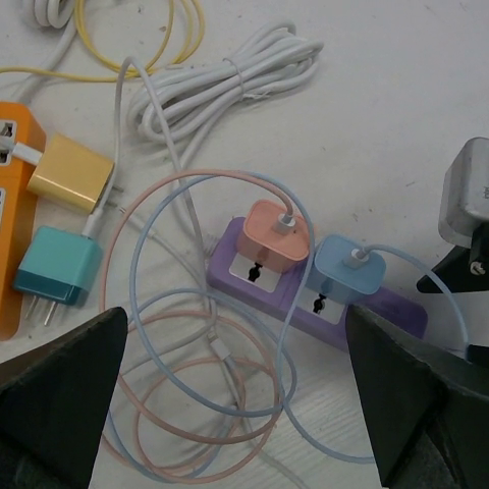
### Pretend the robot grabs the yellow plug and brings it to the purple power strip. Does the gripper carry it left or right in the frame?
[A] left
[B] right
[B] right

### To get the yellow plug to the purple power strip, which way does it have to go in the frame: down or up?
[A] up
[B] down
[B] down

